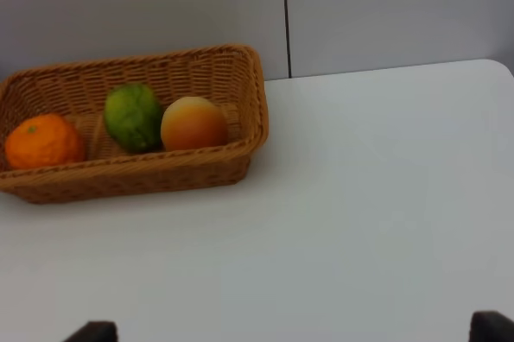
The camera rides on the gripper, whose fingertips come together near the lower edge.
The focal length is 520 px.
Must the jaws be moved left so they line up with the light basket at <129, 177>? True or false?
true
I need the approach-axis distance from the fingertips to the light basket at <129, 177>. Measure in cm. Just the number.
39.1
